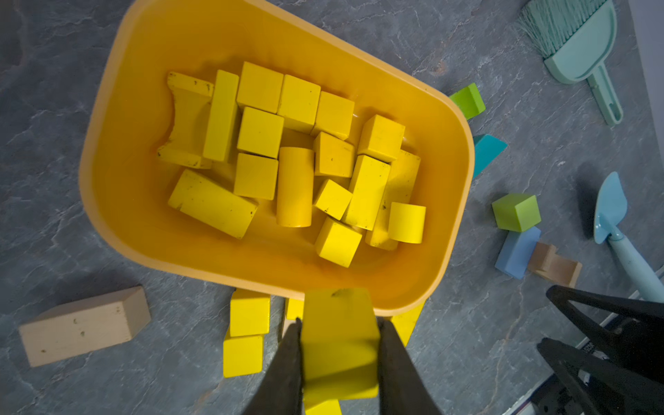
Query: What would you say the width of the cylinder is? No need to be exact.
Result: 0.03 m.
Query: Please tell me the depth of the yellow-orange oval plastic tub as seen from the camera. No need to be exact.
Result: 0.15 m.
